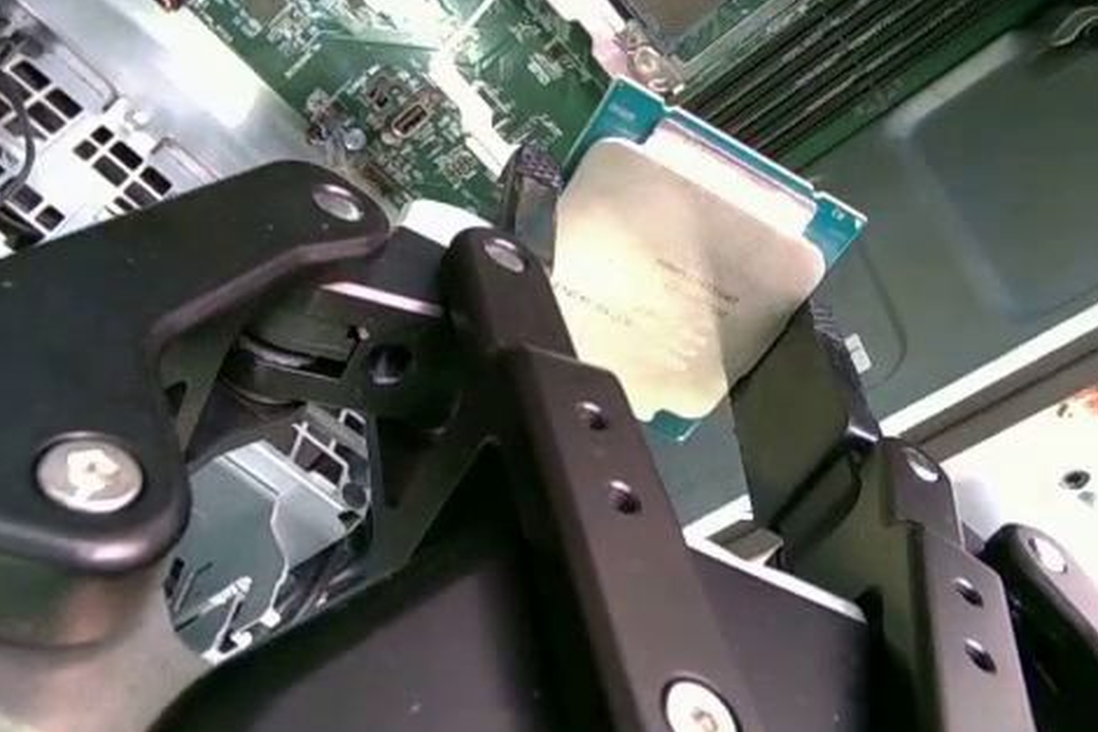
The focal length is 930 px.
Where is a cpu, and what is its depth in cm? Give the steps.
Location: (695, 292)
Edge pixels: (557, 203), (777, 331)
Span in pixels = √((777 - 557)² + (331 - 203)²) = 255 px
Physical span ≈ 4.2 cm
Distance from the camera = focal length × physical span / span in pixels = 930 × 4.2 / 255 = 15.3 cm
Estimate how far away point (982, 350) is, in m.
0.221
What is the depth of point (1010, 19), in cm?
30.3
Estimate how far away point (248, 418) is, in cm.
10.1
